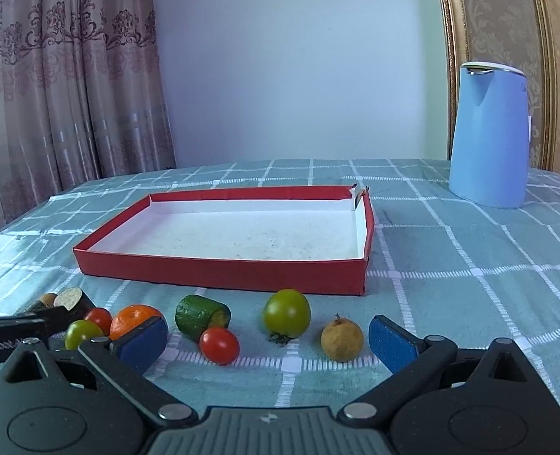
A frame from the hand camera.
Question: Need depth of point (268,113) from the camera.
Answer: 122.0 centimeters

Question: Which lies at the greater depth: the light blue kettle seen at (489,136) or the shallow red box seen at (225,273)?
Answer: the light blue kettle

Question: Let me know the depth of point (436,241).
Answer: 33.3 centimeters

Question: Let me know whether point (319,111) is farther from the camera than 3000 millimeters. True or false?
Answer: false

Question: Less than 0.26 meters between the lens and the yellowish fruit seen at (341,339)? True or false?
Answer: true

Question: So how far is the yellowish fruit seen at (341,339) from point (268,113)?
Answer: 116.3 centimeters

